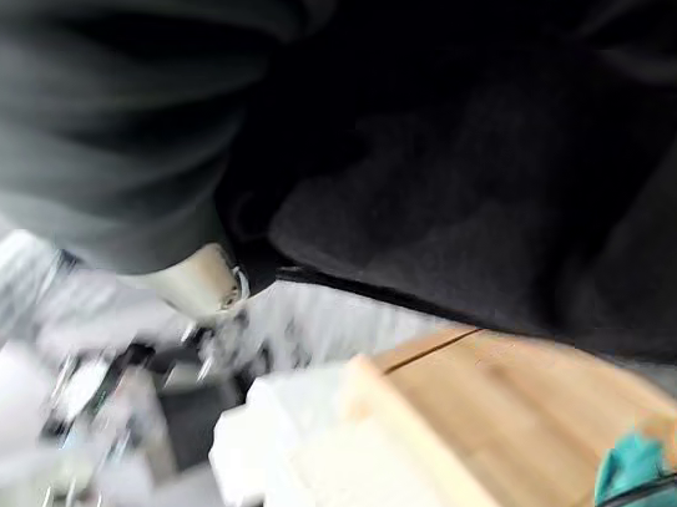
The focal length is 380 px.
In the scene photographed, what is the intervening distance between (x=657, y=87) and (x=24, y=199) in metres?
0.158

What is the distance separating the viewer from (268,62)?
6.9 centimetres

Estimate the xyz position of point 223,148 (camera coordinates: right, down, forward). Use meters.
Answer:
(-0.022, -0.020, 0.076)

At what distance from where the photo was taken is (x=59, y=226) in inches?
3.23

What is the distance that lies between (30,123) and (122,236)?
31 millimetres

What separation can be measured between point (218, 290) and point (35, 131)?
60 millimetres

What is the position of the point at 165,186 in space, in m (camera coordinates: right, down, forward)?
(-0.034, -0.013, 0.075)

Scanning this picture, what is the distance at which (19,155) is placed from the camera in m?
0.063

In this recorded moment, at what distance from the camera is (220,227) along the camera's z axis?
9.9 cm

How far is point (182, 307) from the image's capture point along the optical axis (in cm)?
11.7

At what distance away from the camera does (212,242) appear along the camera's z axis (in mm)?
100

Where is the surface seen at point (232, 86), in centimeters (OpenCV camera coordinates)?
(-1.8, -2.8, 6.6)

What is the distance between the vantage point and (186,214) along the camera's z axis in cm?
8.6

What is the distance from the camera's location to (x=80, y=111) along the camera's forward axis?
57mm

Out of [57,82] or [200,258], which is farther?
[200,258]

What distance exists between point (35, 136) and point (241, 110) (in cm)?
3.2

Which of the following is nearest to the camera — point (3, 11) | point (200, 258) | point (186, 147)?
point (3, 11)

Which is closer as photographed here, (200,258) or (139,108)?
(139,108)

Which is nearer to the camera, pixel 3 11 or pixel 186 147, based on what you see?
pixel 3 11

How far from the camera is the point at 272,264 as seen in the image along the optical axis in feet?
0.357

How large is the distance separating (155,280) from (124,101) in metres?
0.058

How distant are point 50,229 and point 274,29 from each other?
65mm

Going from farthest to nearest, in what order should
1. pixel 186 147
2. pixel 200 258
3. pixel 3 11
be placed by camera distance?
pixel 200 258 > pixel 186 147 > pixel 3 11
